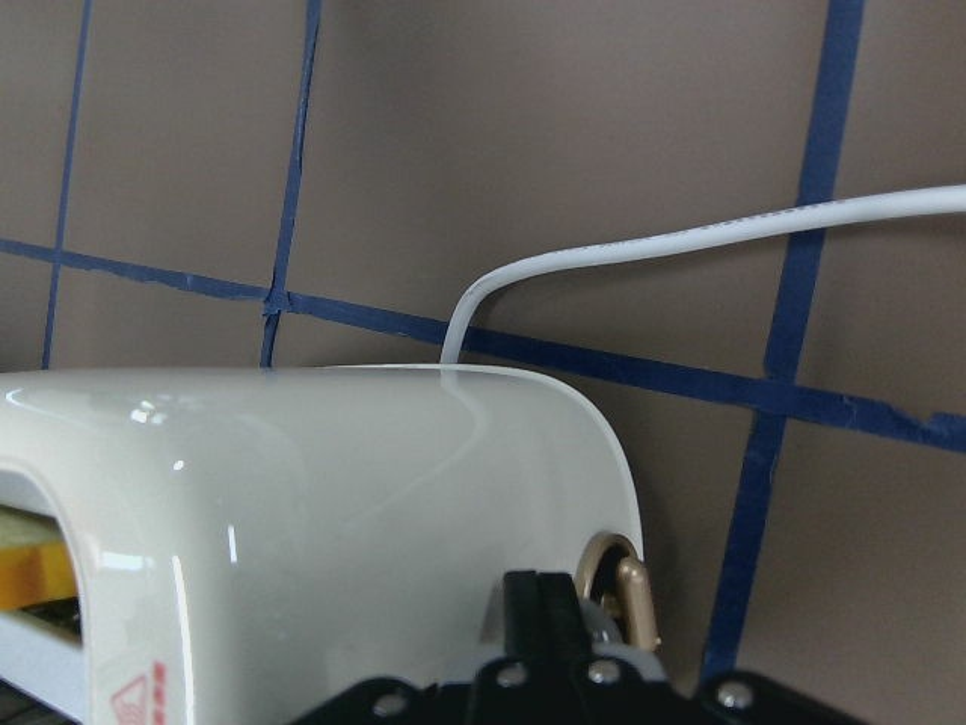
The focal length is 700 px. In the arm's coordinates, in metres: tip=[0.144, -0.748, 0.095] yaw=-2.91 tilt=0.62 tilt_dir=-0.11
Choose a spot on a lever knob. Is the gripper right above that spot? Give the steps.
Lever knob: pixel (622, 595)
Spot straight below the gripper: (613, 586)
Error right in the image ≈ 0.002 m
Error up in the image ≈ -0.003 m
Image right, in the arm's axes = (cos(yaw), sin(yaw)) = (cos(-2.91), sin(-2.91)) = (-0.973, -0.230)
Image up, in the arm's axes = (-sin(yaw), cos(yaw)) = (0.230, -0.973)
Move = error right × image right + error up × image up = 0.002 × (-0.973, -0.230) + (-0.003) × (0.230, -0.973) = (-0.003, 0.002) m
Target = tip + move = (0.144, -0.748) + (-0.003, 0.002) = (0.141, -0.746) m
Length of the move = √((-0.003)² + 0.002²) = 0.004 m
Lined up (within 0.02 m)? 0.004 < 0.02, so yes
